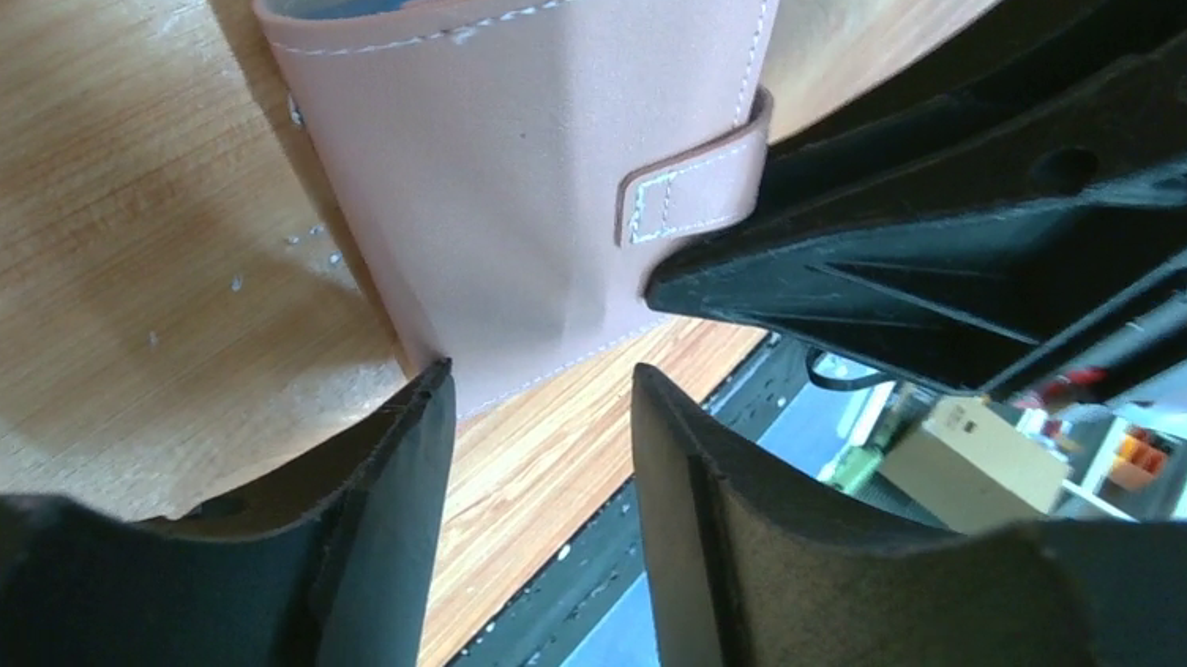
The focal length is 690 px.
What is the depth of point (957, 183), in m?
0.122
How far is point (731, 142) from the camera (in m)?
0.126
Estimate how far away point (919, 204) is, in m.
0.125
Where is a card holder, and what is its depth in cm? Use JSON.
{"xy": [520, 51], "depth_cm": 9.3}
